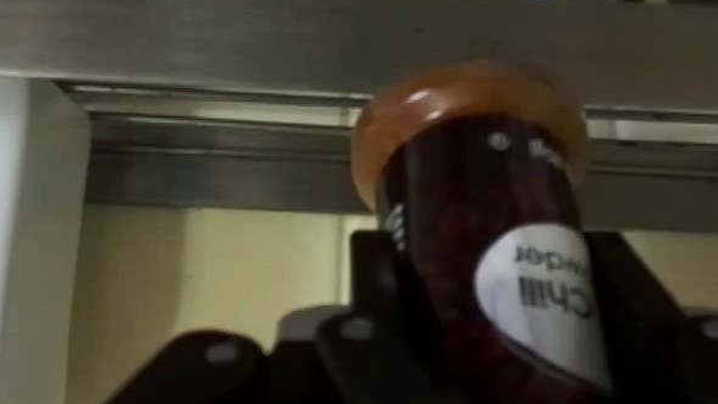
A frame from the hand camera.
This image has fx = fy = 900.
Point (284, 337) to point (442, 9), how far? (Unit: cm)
Approx. 8.8 cm
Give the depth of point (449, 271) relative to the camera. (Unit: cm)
Approx. 14.3 cm
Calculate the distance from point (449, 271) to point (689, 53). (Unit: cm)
Approx. 8.7 cm
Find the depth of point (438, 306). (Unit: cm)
Approx. 14.1 cm
